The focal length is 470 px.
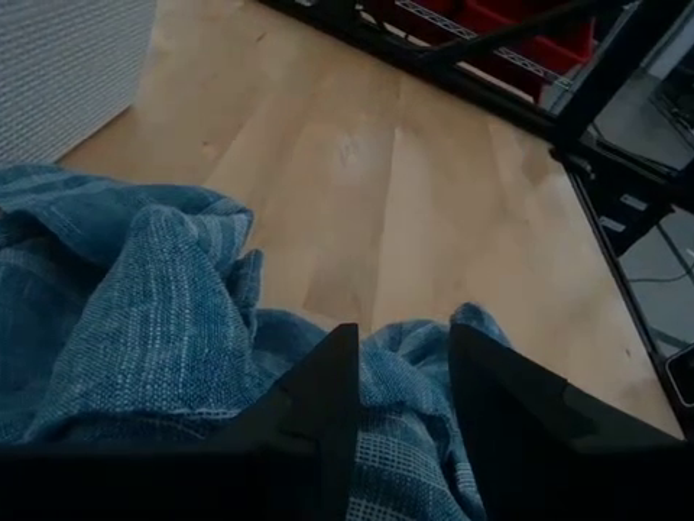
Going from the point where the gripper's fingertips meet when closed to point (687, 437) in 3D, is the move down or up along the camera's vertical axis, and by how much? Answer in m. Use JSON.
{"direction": "down", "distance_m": 0.109}

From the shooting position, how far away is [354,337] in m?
0.10

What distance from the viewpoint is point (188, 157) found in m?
0.33

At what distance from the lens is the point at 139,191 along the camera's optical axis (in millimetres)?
190

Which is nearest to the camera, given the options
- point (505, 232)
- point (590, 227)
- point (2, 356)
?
point (2, 356)

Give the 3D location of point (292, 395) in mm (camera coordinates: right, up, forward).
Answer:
(-8, -20, 70)

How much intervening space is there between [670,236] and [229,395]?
362.7 cm

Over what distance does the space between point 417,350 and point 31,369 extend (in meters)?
0.15

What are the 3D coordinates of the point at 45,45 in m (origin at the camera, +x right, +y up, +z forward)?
(-0.133, 0.095, 0.210)

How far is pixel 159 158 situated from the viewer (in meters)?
0.31

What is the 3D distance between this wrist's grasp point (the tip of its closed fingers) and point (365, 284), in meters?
0.20

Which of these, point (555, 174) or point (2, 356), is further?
point (555, 174)

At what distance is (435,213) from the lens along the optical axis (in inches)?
15.97

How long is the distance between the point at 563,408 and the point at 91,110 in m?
0.30

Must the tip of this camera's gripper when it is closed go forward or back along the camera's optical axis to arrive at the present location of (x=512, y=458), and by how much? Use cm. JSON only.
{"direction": "back", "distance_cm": 3.7}

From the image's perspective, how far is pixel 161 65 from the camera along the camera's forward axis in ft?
1.30

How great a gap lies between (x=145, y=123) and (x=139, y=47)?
0.05m

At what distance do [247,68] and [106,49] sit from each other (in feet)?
0.69

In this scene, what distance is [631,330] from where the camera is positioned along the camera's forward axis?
39.7 cm

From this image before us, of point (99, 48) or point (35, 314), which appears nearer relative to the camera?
point (35, 314)

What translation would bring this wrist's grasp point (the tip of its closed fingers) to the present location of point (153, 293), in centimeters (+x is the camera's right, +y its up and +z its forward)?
(-6.3, 1.2, 1.1)

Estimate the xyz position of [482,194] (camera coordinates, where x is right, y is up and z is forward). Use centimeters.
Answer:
(13.6, 6.6, 46.5)

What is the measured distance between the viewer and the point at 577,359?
34.1cm

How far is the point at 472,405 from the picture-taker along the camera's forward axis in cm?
8.9

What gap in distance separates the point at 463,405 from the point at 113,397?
2.92 inches

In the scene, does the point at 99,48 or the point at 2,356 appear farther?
the point at 99,48

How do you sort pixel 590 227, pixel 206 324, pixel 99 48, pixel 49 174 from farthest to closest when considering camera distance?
pixel 590 227, pixel 99 48, pixel 49 174, pixel 206 324
